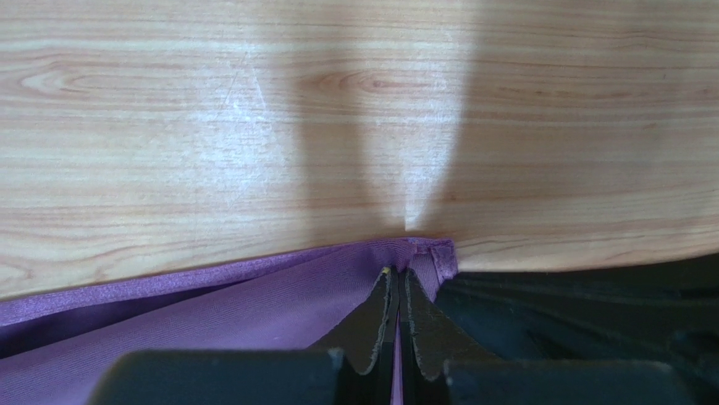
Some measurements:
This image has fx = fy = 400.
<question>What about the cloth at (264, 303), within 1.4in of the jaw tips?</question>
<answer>no</answer>
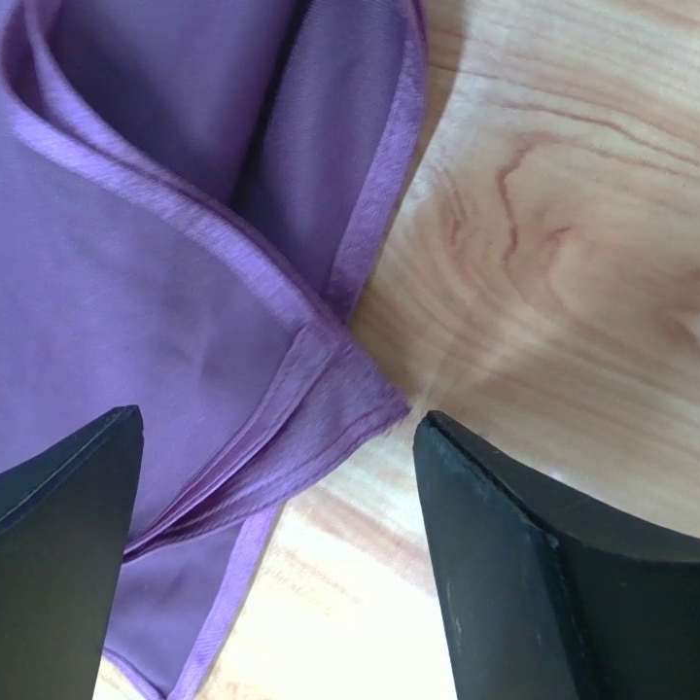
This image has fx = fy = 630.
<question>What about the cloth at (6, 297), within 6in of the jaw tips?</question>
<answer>yes</answer>
